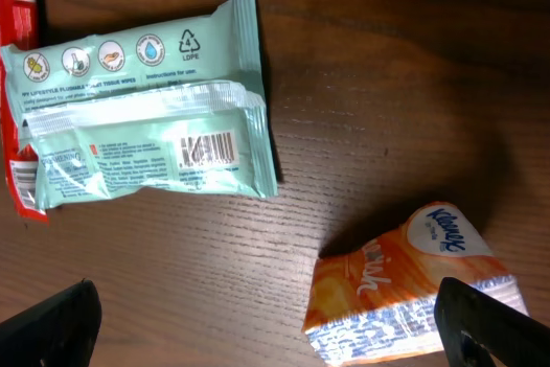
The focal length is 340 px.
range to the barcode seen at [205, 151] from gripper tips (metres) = 0.081
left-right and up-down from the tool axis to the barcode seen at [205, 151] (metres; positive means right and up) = (-0.026, 0.022)
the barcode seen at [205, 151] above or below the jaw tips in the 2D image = above
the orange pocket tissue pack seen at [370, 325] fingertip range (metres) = 0.047
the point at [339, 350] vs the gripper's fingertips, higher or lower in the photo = lower
